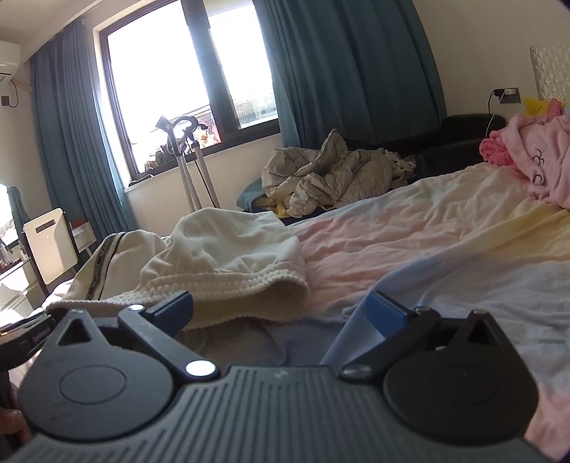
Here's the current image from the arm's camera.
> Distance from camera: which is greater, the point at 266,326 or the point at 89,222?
point at 89,222
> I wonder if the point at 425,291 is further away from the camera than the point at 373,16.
nope
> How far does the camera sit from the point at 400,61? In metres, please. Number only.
1.41
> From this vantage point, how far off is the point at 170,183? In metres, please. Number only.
1.65
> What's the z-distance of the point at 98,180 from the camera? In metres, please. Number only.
1.52
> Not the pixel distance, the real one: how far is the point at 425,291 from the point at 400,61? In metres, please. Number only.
1.79
